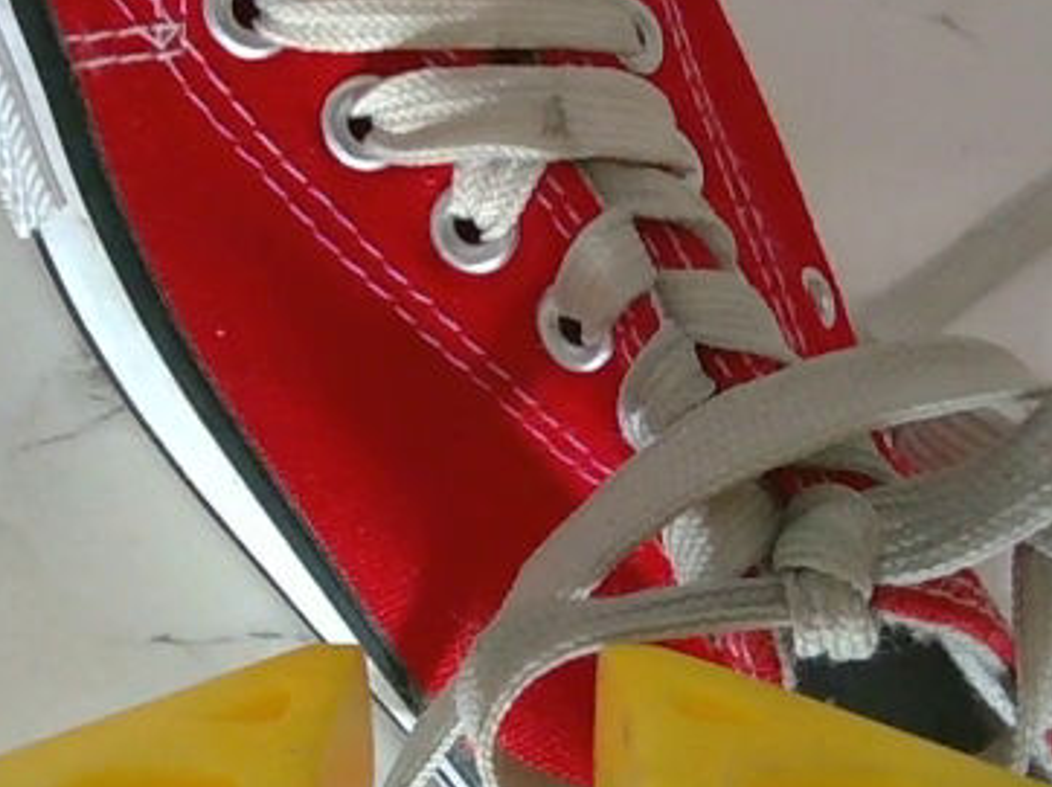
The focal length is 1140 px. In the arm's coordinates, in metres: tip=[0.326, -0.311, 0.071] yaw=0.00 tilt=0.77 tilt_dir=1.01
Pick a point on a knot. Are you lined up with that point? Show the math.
Knot: pixel (820, 550)
Going straight down, the gripper lands at: (484, 703)
Error right in the picture: about 0.024 m
Error up in the picture: about 0.013 m
Picture right, in the arm's axes = (cos(yaw), sin(yaw)) = (cos(0.00), sin(0.00)) = (1.000, 0.000)
Picture up, in the arm's axes = (-sin(yaw), cos(yaw)) = (0.000, 1.000)
Move = error right * picture right + error up * picture up = 0.024 * (1.000, 0.000) + 0.013 * (0.000, 1.000) = (0.024, 0.013) m
New position = tip + move = (0.326, -0.311) + (0.024, 0.013) = (0.350, -0.298) m
Length of the move = sqrt(0.024^2 + 0.013^2) = 0.027 m
Lined up (within 0.02 m)? 0.027 >= 0.02, so no
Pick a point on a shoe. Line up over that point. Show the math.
Shoe: pixel (382, 137)
Going straight down, the gripper lands at: (484, 703)
Error right in the picture: about -0.002 m
Error up in the picture: about 0.054 m
Picture right, in the arm's axes = (cos(yaw), sin(yaw)) = (cos(0.00), sin(0.00)) = (1.000, 0.000)
Picture up, in the arm's axes = (-sin(yaw), cos(yaw)) = (0.000, 1.000)
Move = error right * picture right + error up * picture up = -0.002 * (1.000, 0.000) + 0.054 * (0.000, 1.000) = (-0.002, 0.054) m
New position = tip + move = (0.326, -0.311) + (-0.002, 0.054) = (0.324, -0.257) m
Length of the move = sqrt((-0.002)^2 + 0.054^2) = 0.054 m
Lined up before moving (within 0.02 m)? 0.054 >= 0.02, so no
